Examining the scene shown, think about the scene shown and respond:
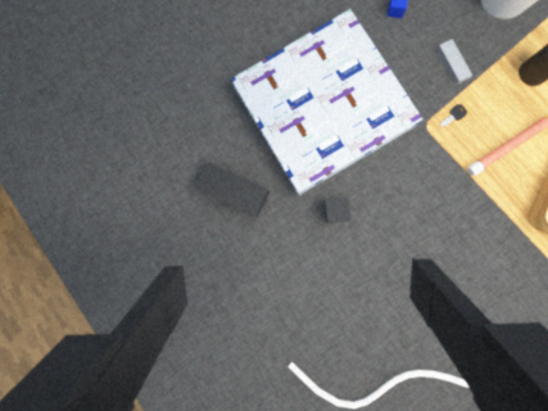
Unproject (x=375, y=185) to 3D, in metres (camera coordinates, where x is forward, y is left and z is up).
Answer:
(0.417, -0.127, 0.025)

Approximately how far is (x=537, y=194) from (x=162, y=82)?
493 mm

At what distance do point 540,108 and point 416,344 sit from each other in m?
0.329

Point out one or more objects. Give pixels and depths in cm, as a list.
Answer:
- block (338, 209): 39.1 cm
- box (326, 102): 40.1 cm
- key (454, 114): 41.2 cm
- marker (512, 144): 39.3 cm

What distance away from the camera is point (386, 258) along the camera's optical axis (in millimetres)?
408

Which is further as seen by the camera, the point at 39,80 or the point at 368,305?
the point at 39,80

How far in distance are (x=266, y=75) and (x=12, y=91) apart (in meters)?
0.348

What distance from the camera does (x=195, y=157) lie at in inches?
17.32

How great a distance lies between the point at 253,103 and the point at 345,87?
11.2cm

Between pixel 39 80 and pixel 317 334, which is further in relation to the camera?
pixel 39 80

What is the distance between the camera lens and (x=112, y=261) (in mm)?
437

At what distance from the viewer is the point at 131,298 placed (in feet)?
1.414

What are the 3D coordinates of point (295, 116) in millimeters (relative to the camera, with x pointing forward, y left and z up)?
(402, -26, 107)

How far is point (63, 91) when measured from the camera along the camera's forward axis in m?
0.464

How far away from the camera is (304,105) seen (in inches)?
15.84

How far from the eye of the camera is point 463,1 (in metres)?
0.427

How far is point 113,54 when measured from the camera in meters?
0.462
